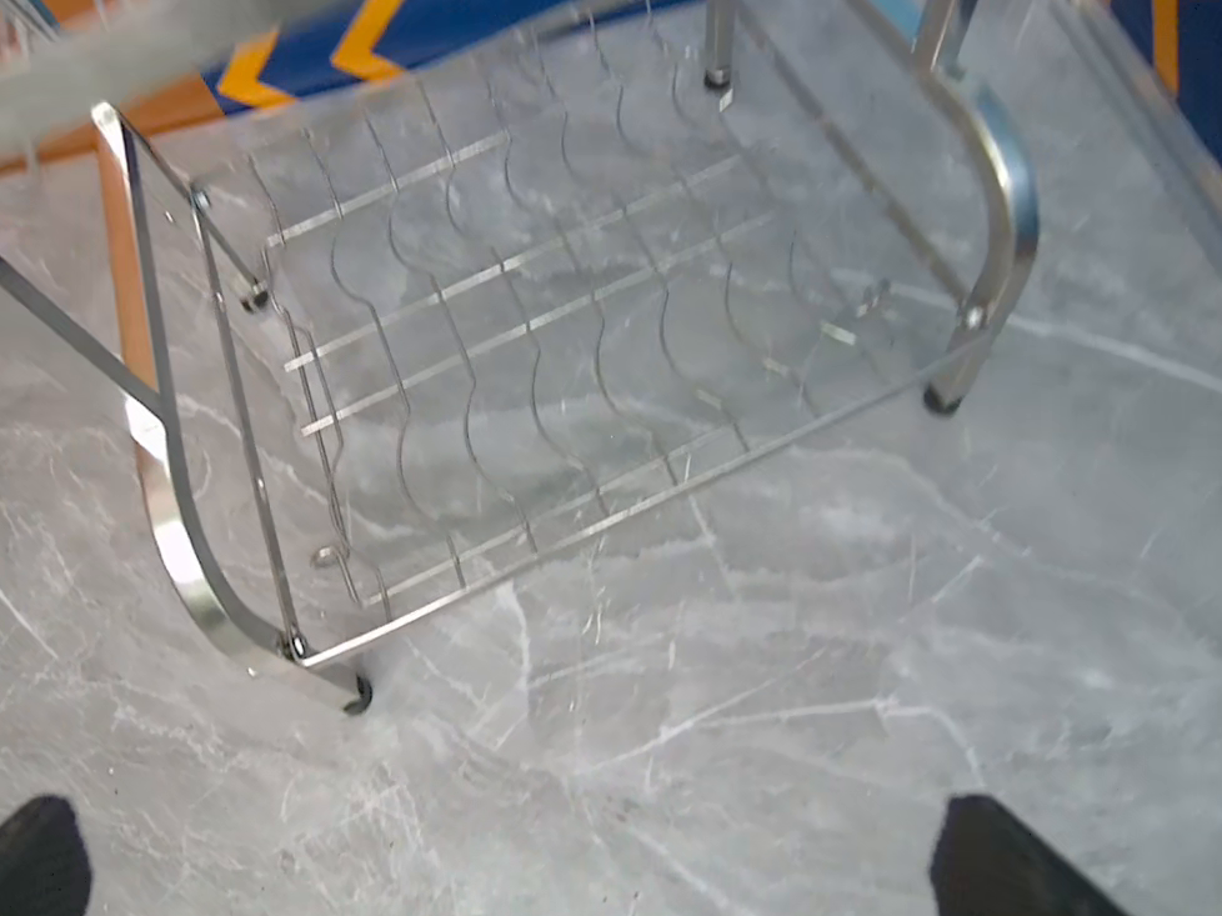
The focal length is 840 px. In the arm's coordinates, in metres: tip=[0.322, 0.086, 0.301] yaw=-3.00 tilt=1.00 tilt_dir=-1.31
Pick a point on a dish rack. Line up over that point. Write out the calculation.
Dish rack: at (504, 291)
Where the gripper would land: (651, 875)
Gap right in the image ≈ -0.066 m
Gap up in the image ≈ 0.271 m
Image right, in the arm's axes = (cos(yaw), sin(yaw)) = (cos(-3.00), sin(-3.00)) = (-0.990, -0.141)
Image up, in the arm's axes = (-sin(yaw), cos(yaw)) = (0.141, -0.990)
Move = gap right * image right + gap up * image up = -0.066 * (-0.990, -0.141) + 0.271 * (0.141, -0.990) = (0.104, -0.259) m
Target = tip + move = (0.322, 0.086) + (0.104, -0.259) = (0.426, -0.173) m
Length of the move = sqrt(0.104^2 + (-0.259)^2) = 0.279 m
Lined up to begin with (within 0.02 m)? 0.279 >= 0.02, so no
